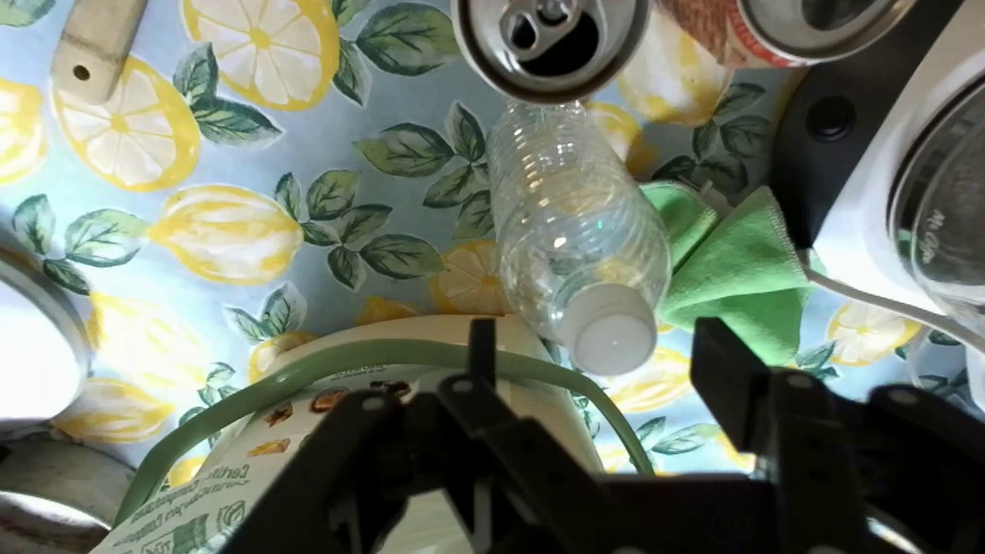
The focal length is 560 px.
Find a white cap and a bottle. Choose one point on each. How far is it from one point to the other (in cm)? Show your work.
White cap: at (606, 335), depth ≈ 16.7 cm
Bottle: at (575, 218), depth ≈ 19.5 cm
Offset in the image plane ≈ 3.8 cm
Depth offset = 19.5 − 16.7 = 2.8 cm
Total distance = √(offset in the image plane² + depth offset²) = √(3.8² + 2.8²) = 4.7 cm
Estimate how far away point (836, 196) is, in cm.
31.5
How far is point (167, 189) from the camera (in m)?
0.34
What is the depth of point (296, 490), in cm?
9.0
